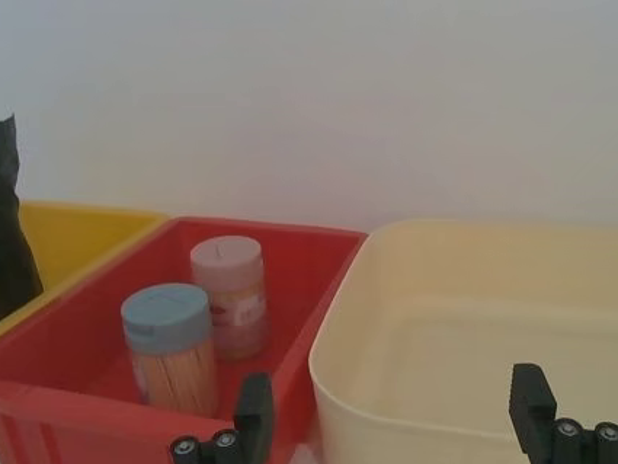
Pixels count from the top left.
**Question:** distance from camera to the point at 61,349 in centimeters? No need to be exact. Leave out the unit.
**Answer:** 38

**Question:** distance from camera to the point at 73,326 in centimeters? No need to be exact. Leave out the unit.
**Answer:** 39

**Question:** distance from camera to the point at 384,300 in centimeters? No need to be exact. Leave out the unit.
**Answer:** 47

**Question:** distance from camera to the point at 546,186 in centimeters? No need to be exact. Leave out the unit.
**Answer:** 48

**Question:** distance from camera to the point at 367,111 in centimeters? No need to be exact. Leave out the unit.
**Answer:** 50

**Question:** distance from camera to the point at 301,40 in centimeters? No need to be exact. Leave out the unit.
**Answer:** 49

